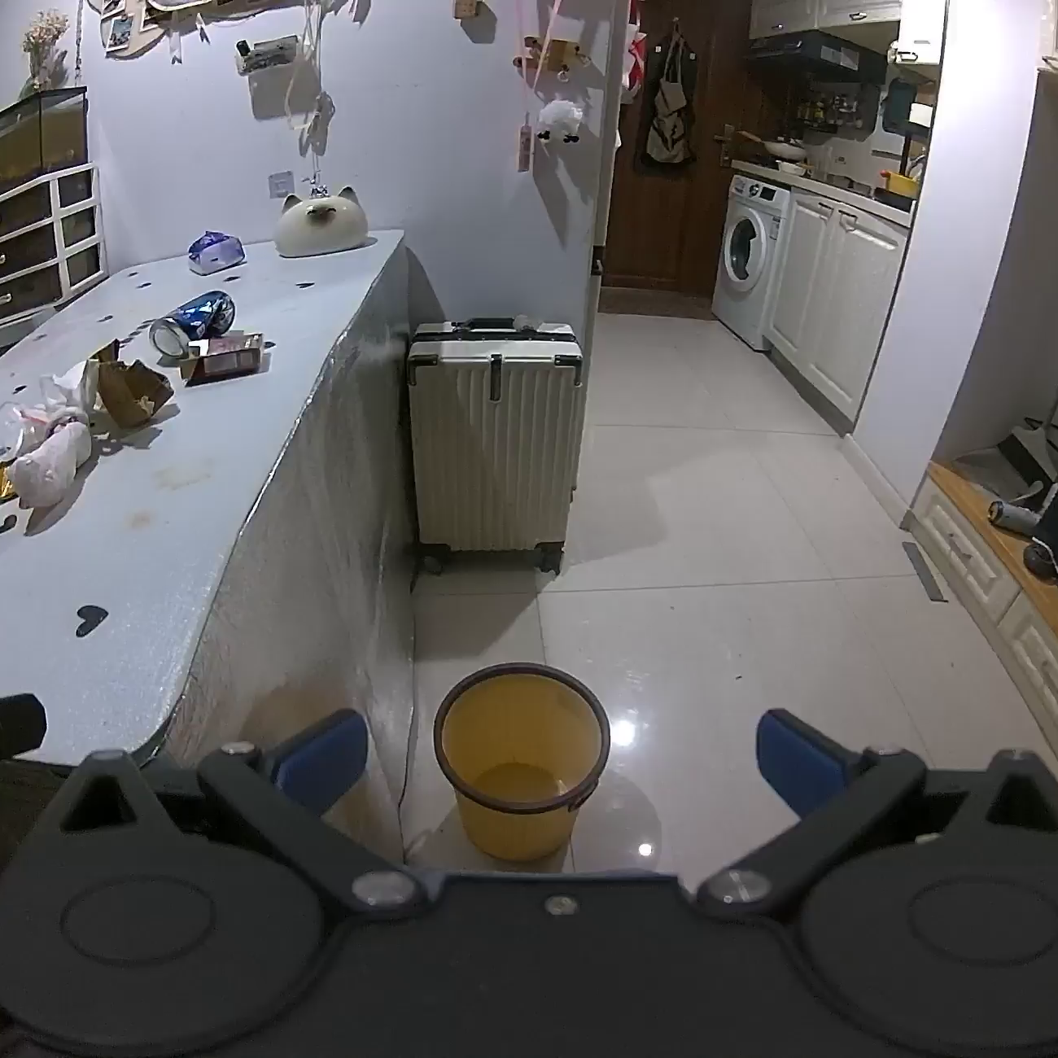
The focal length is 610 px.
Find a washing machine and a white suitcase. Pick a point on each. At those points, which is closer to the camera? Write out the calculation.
Washing machine: at (749, 261), depth ≈ 258.0 cm
White suitcase: at (495, 440), depth ≈ 121.4 cm
Comparison: 121.4 < 258.0
Answer: white suitcase
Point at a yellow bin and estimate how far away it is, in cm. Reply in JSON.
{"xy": [522, 758], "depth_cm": 104.4}
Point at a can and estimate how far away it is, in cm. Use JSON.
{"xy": [196, 318], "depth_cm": 54.5}
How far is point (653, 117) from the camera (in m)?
2.54
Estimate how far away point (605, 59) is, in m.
0.89
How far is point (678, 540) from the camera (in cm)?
158.6
